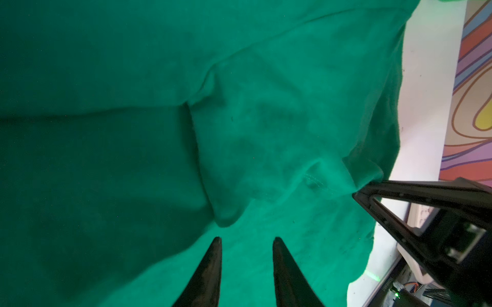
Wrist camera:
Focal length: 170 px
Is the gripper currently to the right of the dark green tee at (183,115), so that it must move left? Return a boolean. True
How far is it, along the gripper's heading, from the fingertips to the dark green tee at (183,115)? Around 0.022 m to go.
